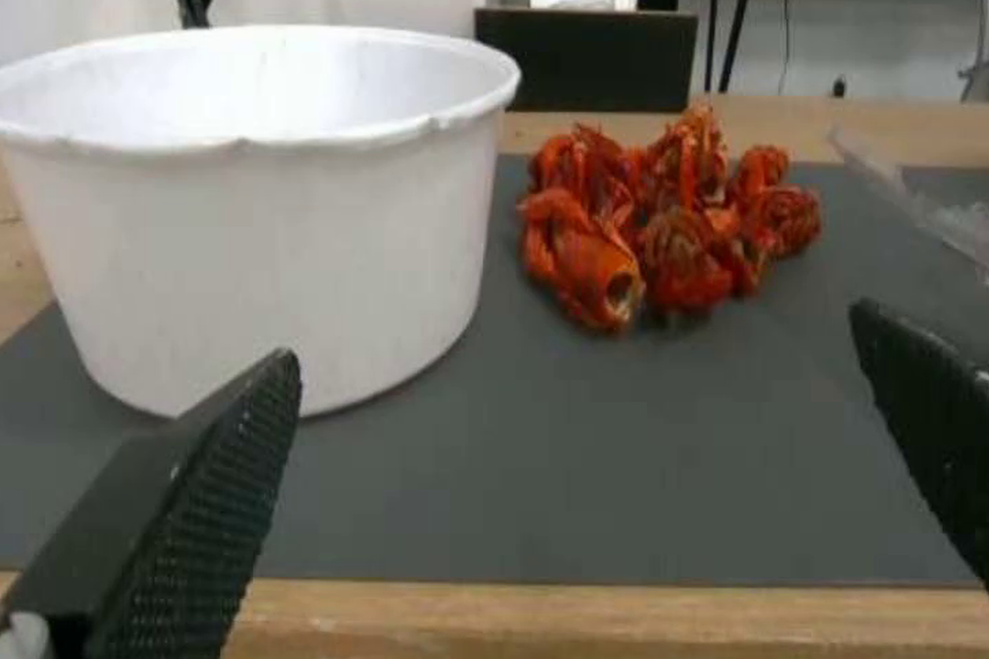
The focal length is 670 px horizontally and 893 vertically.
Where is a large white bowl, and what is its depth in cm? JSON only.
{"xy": [240, 194], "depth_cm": 21.9}
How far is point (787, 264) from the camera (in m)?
0.40
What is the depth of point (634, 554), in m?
0.21
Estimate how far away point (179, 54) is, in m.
0.37
